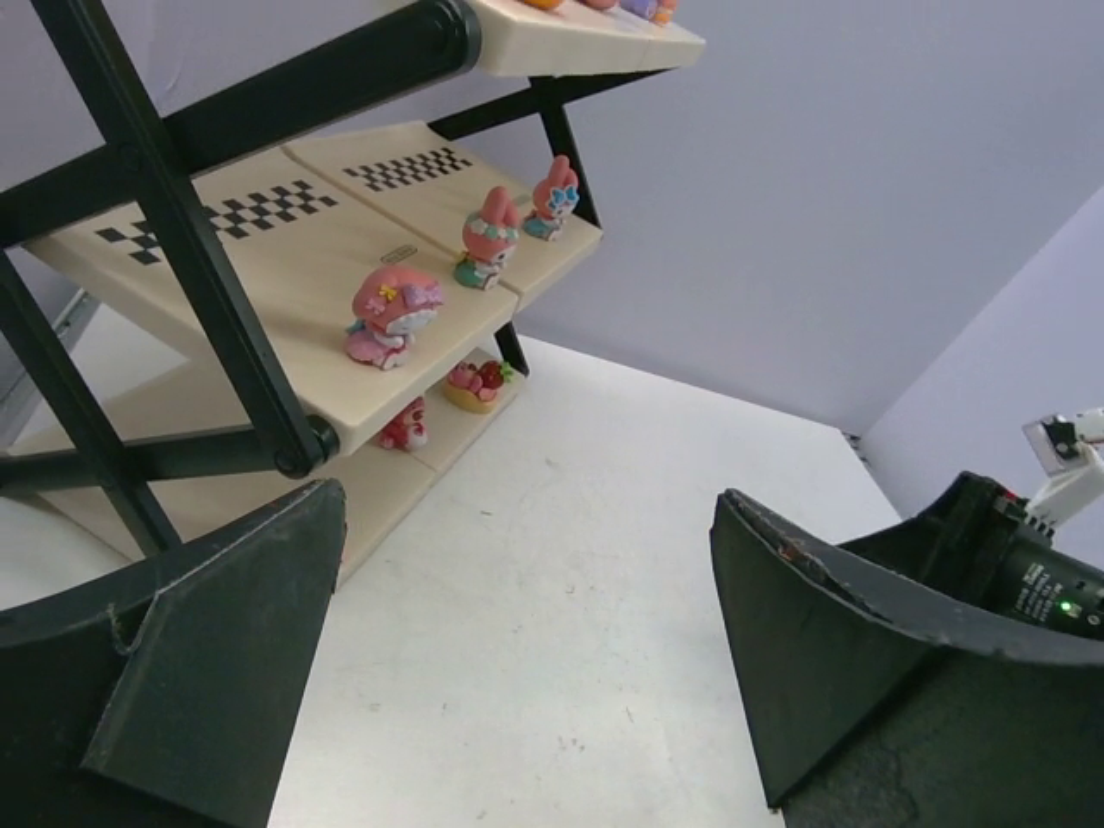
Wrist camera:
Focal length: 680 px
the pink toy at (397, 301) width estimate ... 3.4 cm
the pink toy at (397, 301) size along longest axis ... 5.9 cm
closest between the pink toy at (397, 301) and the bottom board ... the pink toy
